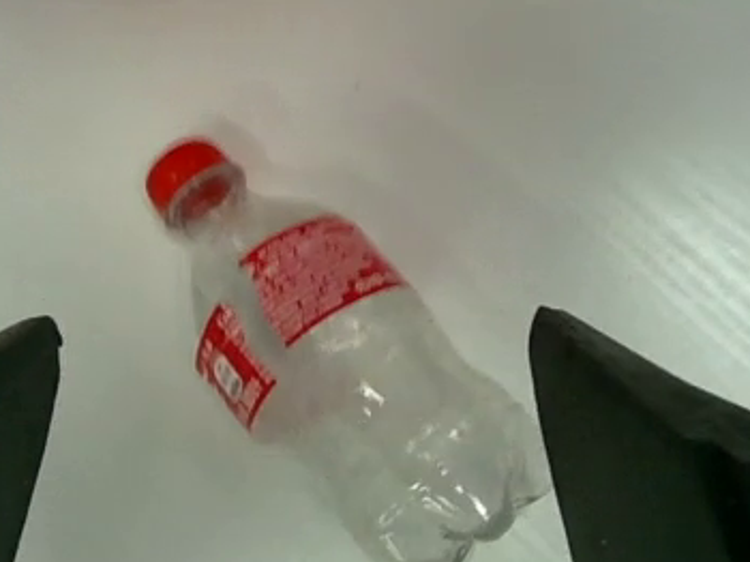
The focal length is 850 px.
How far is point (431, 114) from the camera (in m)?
0.298
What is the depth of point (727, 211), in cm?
27.2
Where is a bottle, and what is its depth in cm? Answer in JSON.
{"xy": [326, 355], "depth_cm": 23.6}
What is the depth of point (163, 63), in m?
0.323
